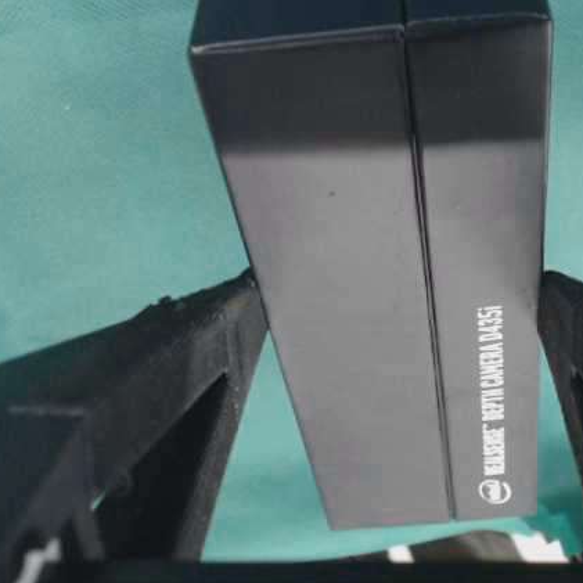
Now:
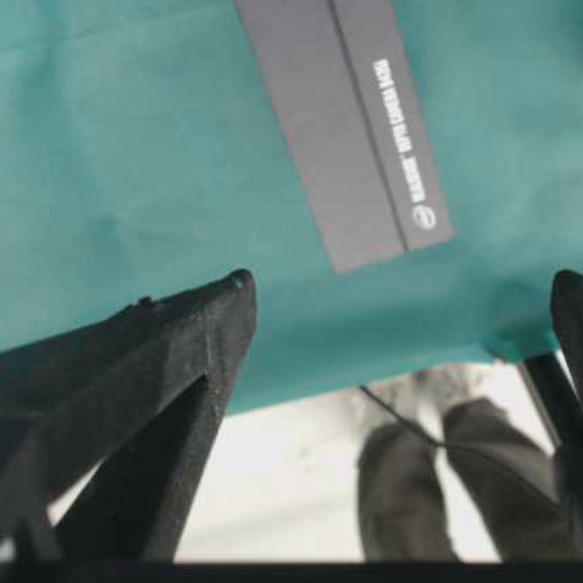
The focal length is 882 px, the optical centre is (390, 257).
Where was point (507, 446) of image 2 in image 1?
hidden
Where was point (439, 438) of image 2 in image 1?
hidden
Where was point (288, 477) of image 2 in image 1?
hidden
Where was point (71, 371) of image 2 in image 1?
on the gripper
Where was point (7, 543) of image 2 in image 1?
on the gripper
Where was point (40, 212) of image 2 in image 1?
out of view
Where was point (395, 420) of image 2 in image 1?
hidden
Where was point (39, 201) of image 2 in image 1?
out of view
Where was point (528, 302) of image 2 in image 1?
out of view
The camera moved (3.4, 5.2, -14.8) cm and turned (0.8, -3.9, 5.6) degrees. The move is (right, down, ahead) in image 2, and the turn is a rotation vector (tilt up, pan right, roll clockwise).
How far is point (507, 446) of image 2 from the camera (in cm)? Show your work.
In image 1: hidden, so can't triangulate
Depth by eye ≈ 122.6 cm
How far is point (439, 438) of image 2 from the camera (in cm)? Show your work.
In image 1: hidden, so can't triangulate
Depth by eye ≈ 134.7 cm
